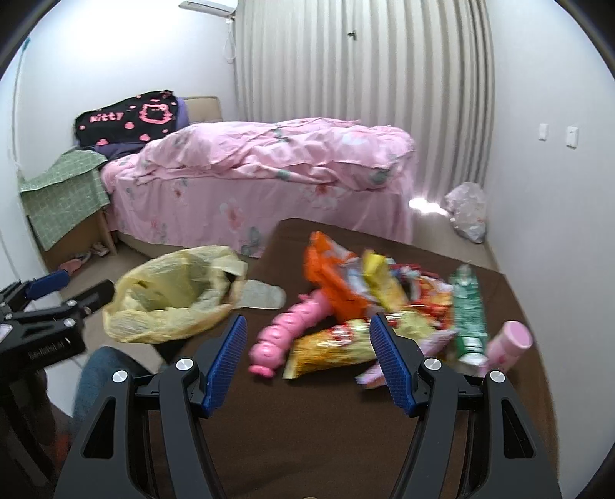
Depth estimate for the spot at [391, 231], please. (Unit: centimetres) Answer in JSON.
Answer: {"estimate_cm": 57.0}
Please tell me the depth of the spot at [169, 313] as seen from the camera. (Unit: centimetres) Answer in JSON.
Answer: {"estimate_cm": 26.7}
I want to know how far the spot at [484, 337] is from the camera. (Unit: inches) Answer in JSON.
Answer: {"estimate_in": 7.2}
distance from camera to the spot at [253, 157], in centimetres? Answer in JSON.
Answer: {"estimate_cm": 64.7}
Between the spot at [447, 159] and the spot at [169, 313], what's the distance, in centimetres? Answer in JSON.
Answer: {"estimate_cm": 231.5}
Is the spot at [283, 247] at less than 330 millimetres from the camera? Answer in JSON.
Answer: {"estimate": false}
